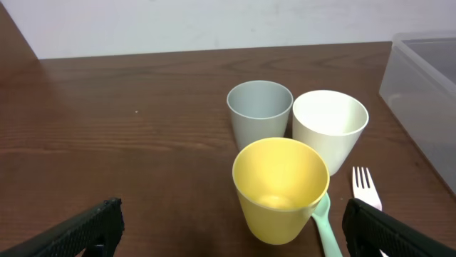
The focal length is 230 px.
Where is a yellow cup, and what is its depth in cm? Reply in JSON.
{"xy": [281, 174], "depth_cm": 23.8}
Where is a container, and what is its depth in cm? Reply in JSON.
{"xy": [418, 83], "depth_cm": 29.5}
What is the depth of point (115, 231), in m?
0.093
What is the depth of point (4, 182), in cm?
30.1
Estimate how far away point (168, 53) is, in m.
0.585
